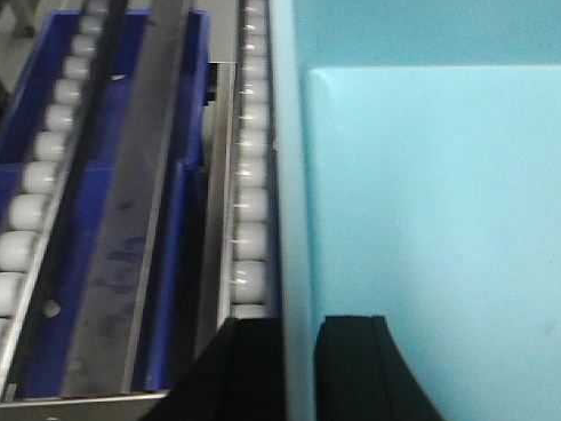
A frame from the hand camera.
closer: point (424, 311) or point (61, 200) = point (424, 311)
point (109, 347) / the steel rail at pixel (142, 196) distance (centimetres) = 12
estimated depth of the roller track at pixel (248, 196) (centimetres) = 45
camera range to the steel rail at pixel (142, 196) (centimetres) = 43
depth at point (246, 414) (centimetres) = 8
